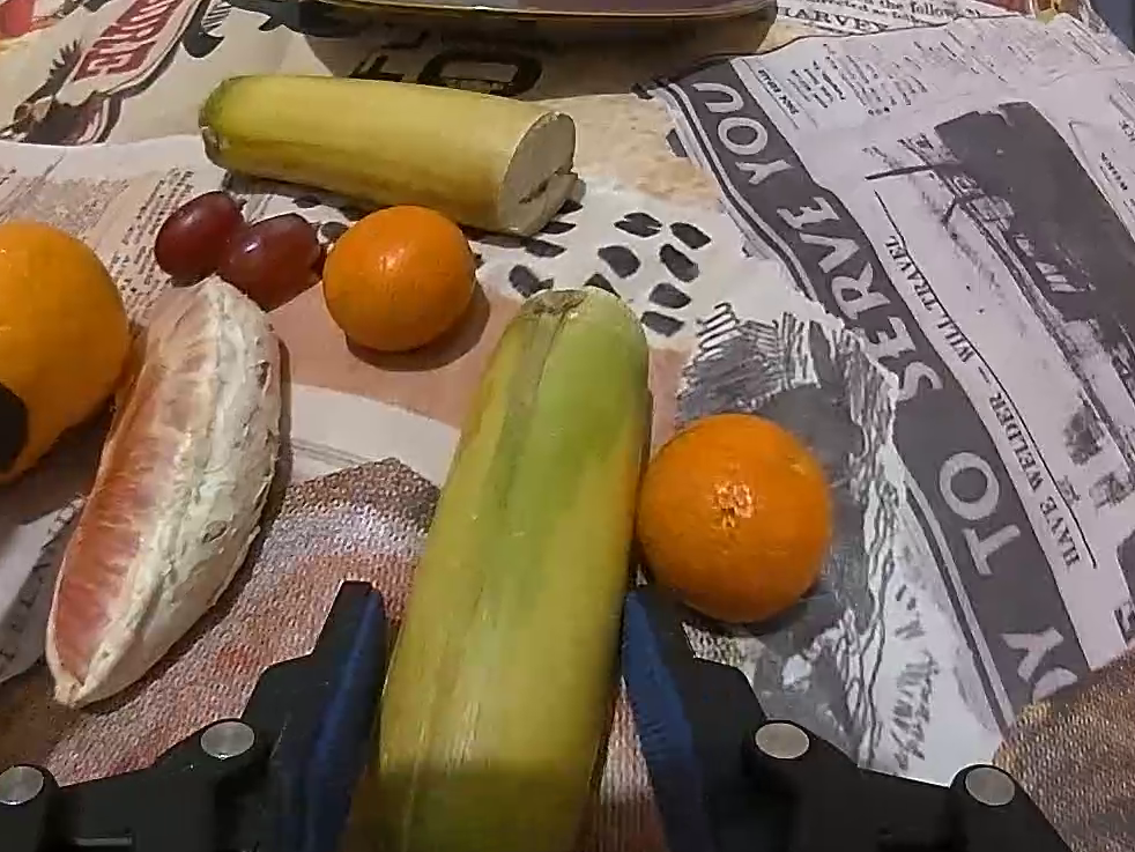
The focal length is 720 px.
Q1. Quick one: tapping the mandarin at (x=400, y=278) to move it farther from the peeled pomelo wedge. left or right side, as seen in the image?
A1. left

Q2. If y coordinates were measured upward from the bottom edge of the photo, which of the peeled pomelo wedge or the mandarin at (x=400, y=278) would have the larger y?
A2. the mandarin

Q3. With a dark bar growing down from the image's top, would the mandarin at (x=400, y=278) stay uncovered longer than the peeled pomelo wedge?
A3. no

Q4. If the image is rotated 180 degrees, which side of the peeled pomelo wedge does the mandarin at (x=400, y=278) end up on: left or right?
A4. left

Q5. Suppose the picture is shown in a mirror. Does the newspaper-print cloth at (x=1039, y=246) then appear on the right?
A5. no

